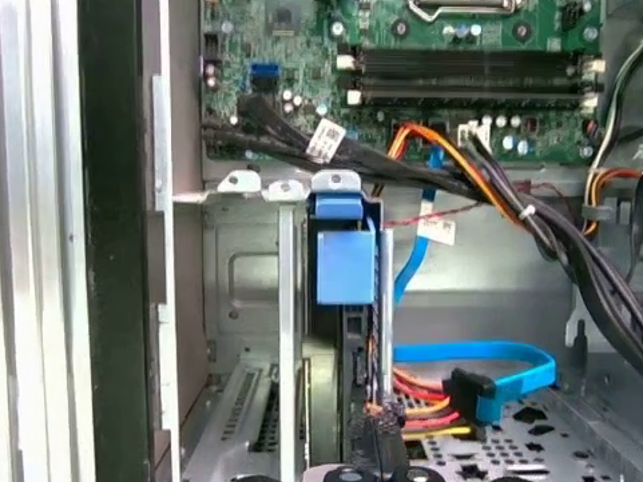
Any motherboard in view? Answer: Yes
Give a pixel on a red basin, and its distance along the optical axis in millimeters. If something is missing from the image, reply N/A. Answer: N/A
Find the distance between the surface at (x=239, y=341) and the camera. I need it in millimeters. Just the number. Answer: 350
